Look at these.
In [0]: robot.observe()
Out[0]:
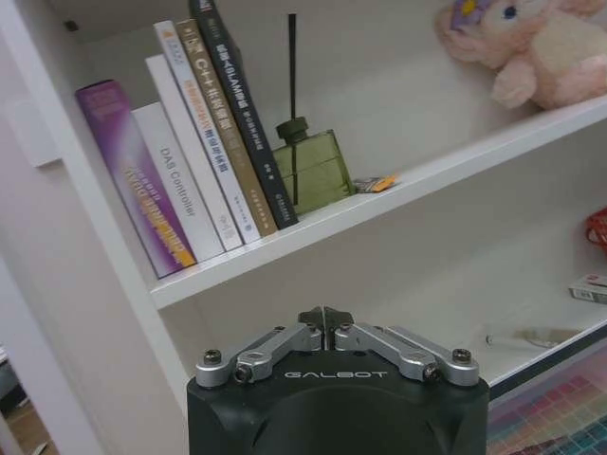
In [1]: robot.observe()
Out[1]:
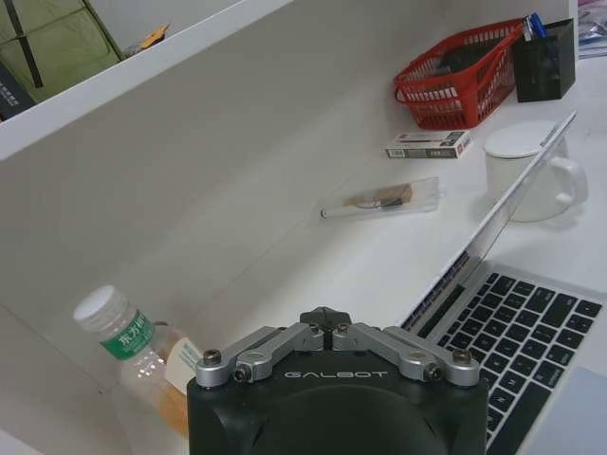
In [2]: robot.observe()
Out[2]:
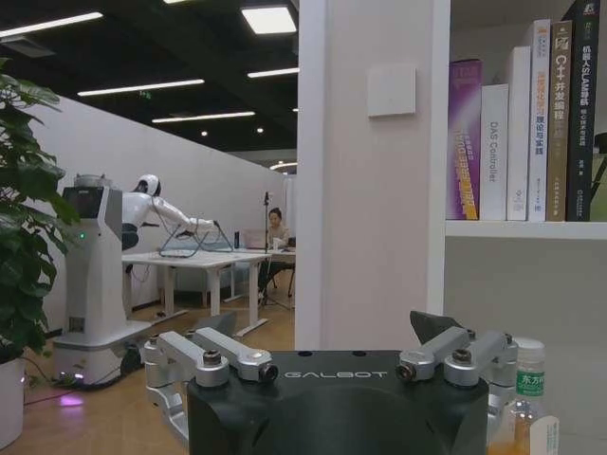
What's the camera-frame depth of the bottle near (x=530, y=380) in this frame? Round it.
The depth of the bottle near (x=530, y=380) is 41 cm.
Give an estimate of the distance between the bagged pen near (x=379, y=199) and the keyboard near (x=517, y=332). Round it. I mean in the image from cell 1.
From the bagged pen near (x=379, y=199) to the keyboard near (x=517, y=332) it is 27 cm.
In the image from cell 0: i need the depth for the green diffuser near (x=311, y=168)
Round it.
As far as I can tell, the green diffuser near (x=311, y=168) is 48 cm from the camera.
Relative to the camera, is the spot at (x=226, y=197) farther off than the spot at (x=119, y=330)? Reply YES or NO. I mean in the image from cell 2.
YES
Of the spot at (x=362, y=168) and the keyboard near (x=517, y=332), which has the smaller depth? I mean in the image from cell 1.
Of the spot at (x=362, y=168) and the keyboard near (x=517, y=332), the camera is closer to the keyboard near (x=517, y=332).
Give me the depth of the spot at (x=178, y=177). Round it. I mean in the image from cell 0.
Looking through the camera, the spot at (x=178, y=177) is about 40 cm away.
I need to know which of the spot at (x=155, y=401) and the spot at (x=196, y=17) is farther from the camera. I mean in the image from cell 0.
Checking the spot at (x=155, y=401) against the spot at (x=196, y=17), the farther from the camera turns out to be the spot at (x=155, y=401).
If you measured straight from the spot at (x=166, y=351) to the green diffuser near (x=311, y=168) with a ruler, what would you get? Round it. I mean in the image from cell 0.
The distance from the spot at (x=166, y=351) to the green diffuser near (x=311, y=168) is 28 cm.
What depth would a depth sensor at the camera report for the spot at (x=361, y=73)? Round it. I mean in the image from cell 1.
The spot at (x=361, y=73) has a depth from the camera of 66 cm.
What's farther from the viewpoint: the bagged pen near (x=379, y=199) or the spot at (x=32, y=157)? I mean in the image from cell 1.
For the bagged pen near (x=379, y=199) versus the spot at (x=32, y=157), the deeper object is the bagged pen near (x=379, y=199).
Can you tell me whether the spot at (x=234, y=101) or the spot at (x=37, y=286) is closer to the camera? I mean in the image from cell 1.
Between the spot at (x=234, y=101) and the spot at (x=37, y=286), the one more in the foreground is the spot at (x=37, y=286).
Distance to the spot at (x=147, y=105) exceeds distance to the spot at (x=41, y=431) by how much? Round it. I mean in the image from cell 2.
The front-to-back separation from the spot at (x=41, y=431) back to the spot at (x=147, y=105) is 520 cm.
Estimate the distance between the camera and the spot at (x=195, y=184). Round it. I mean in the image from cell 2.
The picture puts the spot at (x=195, y=184) at a depth of 506 cm.
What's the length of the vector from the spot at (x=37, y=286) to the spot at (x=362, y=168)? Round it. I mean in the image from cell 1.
The estimated distance from the spot at (x=362, y=168) to the spot at (x=37, y=286) is 54 cm.
